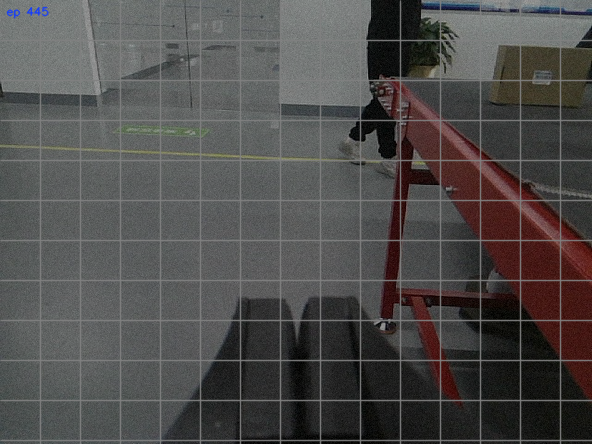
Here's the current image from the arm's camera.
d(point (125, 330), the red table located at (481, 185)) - 1.21 m
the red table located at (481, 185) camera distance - 0.73 m
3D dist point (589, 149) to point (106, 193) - 2.28 m
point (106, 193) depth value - 2.51 m
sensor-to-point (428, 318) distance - 1.38 m
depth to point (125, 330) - 1.49 m
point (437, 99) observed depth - 1.36 m
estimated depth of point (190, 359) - 1.38 m
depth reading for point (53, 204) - 2.36 m
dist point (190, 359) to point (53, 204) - 1.42 m
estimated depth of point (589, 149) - 0.86 m
